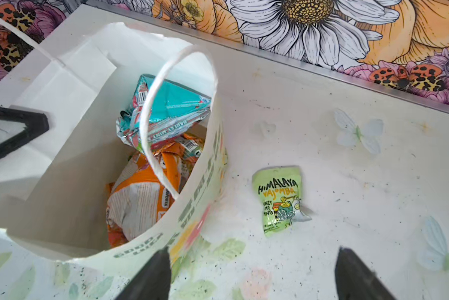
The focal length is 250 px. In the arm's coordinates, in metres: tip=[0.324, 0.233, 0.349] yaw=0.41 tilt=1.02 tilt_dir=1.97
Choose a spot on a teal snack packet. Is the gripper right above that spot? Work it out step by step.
Teal snack packet: pixel (173, 107)
Going straight down, the gripper lands at: (245, 279)
Gap right in the image ~ -0.083 m
Gap up in the image ~ 0.152 m
Image right, in the arm's axes = (cos(yaw), sin(yaw)) = (cos(0.41), sin(0.41)) = (0.917, 0.399)
Image up, in the arm's axes = (-sin(yaw), cos(yaw)) = (-0.399, 0.917)
Move = gap right * image right + gap up * image up = -0.083 * (0.917, 0.399) + 0.152 * (-0.399, 0.917) = (-0.137, 0.106) m
Target = tip + move = (0.324, 0.233) + (-0.137, 0.106) = (0.187, 0.339) m
Distance to move = sqrt((-0.137)**2 + 0.106**2) = 0.173 m
Lined up (within 0.02 m)? 0.173 >= 0.02, so no
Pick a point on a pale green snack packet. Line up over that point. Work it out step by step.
Pale green snack packet: pixel (279, 198)
Going straight down, the gripper lands at: (245, 279)
Gap right in the image ~ 0.057 m
Gap up in the image ~ 0.108 m
Image right, in the arm's axes = (cos(yaw), sin(yaw)) = (cos(0.41), sin(0.41)) = (0.917, 0.399)
Image up, in the arm's axes = (-sin(yaw), cos(yaw)) = (-0.399, 0.917)
Move = gap right * image right + gap up * image up = 0.057 * (0.917, 0.399) + 0.108 * (-0.399, 0.917) = (0.009, 0.122) m
Target = tip + move = (0.324, 0.233) + (0.009, 0.122) = (0.333, 0.355) m
Distance to move = sqrt(0.009**2 + 0.122**2) = 0.122 m
Lined up already (within 0.02 m)? 0.122 >= 0.02, so no
